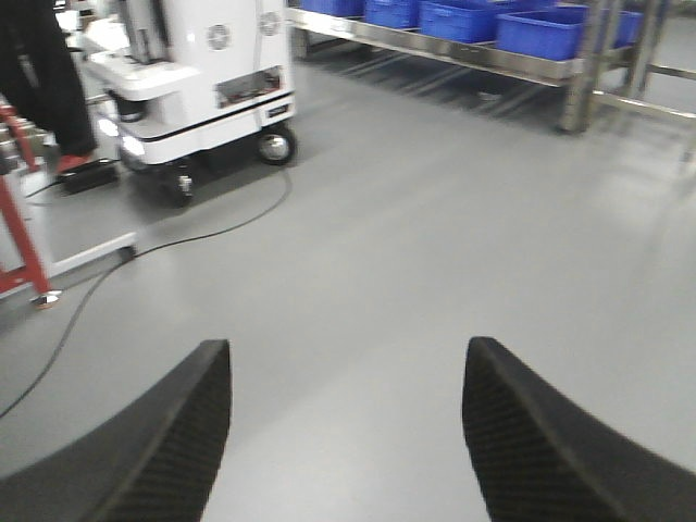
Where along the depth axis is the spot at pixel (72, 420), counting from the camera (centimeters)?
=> 135.9 centimeters
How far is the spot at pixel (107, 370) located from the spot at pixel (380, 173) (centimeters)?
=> 139.5 centimeters
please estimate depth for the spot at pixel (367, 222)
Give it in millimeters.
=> 2084 millimeters
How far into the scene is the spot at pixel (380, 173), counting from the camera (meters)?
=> 2.415 meters
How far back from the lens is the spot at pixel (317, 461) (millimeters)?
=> 1241 millimeters
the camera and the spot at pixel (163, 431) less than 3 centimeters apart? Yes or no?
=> no
